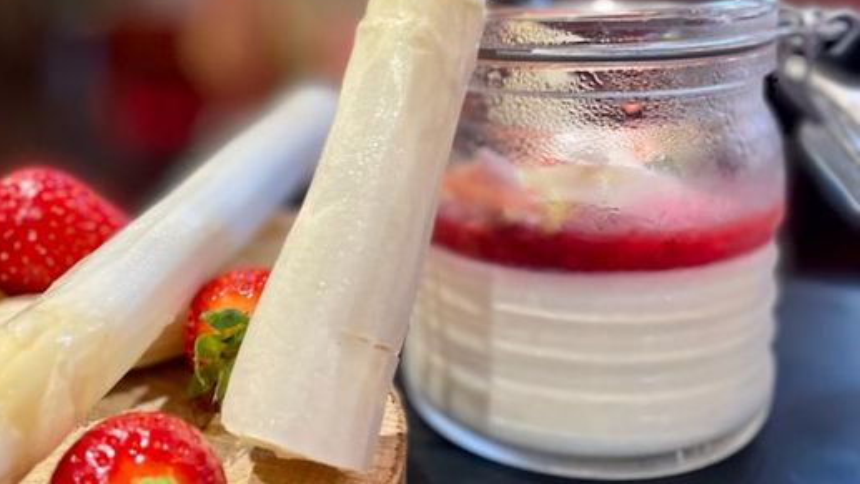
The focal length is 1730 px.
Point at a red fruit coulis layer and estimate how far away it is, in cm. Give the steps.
Pixel: (604, 243)
Edges: (438, 243), (771, 237)
Size in the image = sqrt((771 - 438)^2 + (243 - 237)^2) = 333 px
Physical size: about 7.5 cm
Distance from the camera = focal length * physical size / size in the image = 1730 * 7.5 / 333 = 39.0 cm
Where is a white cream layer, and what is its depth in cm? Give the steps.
Pixel: (596, 351)
Edges: (406, 351), (772, 358)
Size in the image = sqrt((772 - 406)^2 + (358 - 351)^2) = 366 px
Physical size: about 8.3 cm
Distance from the camera = focal length * physical size / size in the image = 1730 * 8.3 / 366 = 39.2 cm
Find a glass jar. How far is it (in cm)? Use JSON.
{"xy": [609, 233], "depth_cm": 38.4}
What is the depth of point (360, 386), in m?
0.35
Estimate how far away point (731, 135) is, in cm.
39.9
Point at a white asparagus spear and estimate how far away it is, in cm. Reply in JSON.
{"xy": [368, 198], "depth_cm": 35.4}
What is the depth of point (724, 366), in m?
0.40
